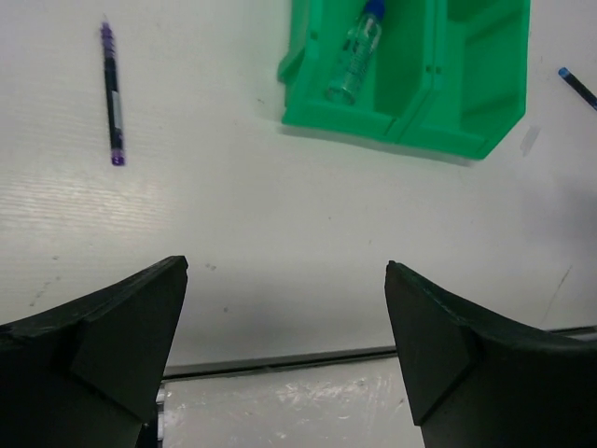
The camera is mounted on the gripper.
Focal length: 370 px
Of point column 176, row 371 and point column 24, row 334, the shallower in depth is point column 24, row 334.
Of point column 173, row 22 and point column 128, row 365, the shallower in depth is point column 128, row 365.
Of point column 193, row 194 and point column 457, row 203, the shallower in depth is point column 193, row 194.
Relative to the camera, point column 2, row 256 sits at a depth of 26 cm.
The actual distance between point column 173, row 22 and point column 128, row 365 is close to 31 cm.
